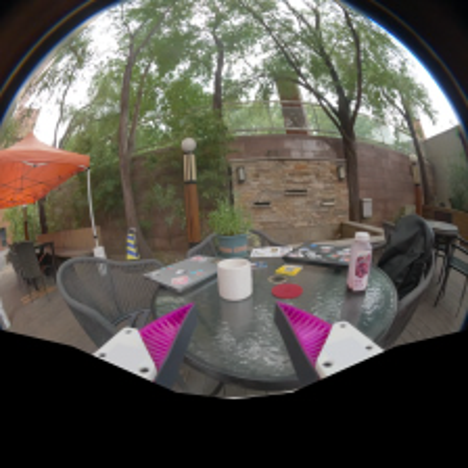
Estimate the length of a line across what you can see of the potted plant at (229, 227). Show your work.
Real size ≈ 18.2 cm
Edge pixels: (209, 227), (249, 227)
Apparent size = 249 - 209 = 40 px
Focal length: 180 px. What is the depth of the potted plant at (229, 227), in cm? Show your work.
Distance = focal length × real size / apparent size = 180 × 18.2 / 40 = 81.9 cm
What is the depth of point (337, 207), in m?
3.339
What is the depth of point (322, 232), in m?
3.440
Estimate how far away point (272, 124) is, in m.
3.133
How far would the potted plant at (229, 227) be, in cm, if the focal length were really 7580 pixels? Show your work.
Distance = focal length × real size / apparent size = 7580 × 18.2 / 40 = 3448.9 cm
